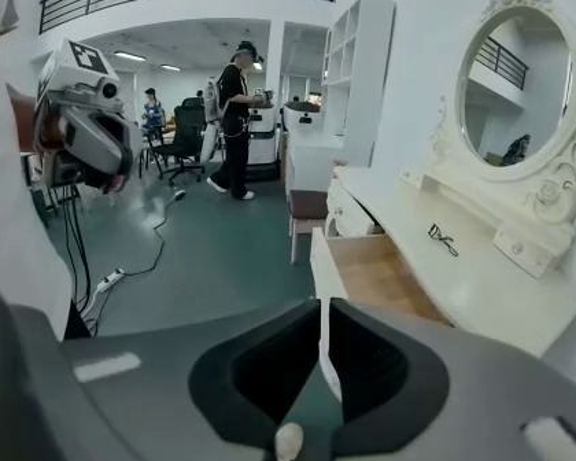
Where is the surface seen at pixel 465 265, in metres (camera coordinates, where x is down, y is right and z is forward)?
(0.099, 0.416, 0.388)

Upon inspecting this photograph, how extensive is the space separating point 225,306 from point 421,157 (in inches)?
55.03

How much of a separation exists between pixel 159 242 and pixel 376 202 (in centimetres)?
174.7

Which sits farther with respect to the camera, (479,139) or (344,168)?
(344,168)

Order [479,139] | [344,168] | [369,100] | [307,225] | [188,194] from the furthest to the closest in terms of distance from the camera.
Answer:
[188,194]
[307,225]
[369,100]
[344,168]
[479,139]

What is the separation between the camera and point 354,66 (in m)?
1.120

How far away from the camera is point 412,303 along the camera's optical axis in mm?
466

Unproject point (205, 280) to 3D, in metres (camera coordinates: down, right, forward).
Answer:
(0.339, -0.559, 1.392)

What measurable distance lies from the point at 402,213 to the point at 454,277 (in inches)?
11.41

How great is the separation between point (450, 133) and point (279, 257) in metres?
1.361

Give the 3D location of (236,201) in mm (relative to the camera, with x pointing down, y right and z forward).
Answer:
(-325, -587, 2351)

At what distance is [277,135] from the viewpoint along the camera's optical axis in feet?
9.238

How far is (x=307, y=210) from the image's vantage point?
1351 mm

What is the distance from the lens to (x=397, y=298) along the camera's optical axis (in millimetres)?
490

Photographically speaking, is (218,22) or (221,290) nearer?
(221,290)

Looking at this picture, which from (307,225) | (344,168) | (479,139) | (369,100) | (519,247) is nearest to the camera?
(519,247)

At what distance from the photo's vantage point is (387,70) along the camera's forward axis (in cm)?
112.1

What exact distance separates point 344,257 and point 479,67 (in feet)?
3.103

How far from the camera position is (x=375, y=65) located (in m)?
1.108

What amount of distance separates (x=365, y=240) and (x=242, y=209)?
1.772 meters

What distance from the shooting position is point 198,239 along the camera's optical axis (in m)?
1.752

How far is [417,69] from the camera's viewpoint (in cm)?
80.4

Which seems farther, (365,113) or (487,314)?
(365,113)
